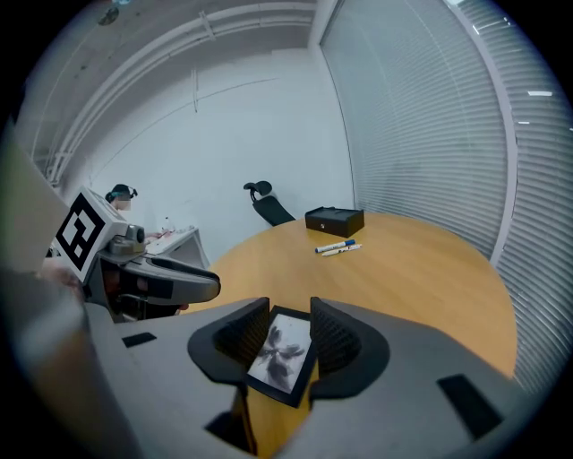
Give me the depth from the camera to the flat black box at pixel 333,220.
~0.544 m
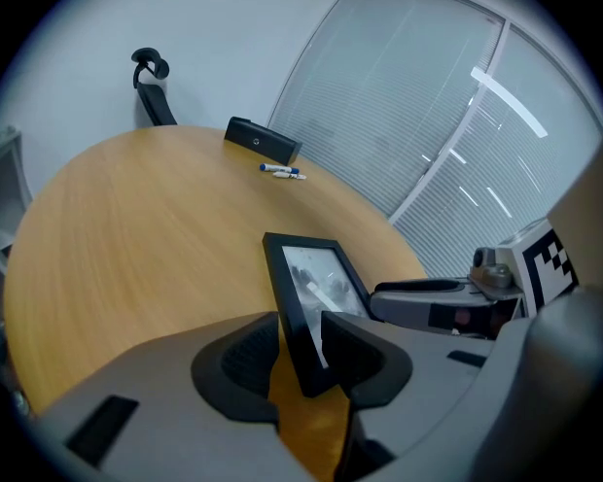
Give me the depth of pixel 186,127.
~0.382 m
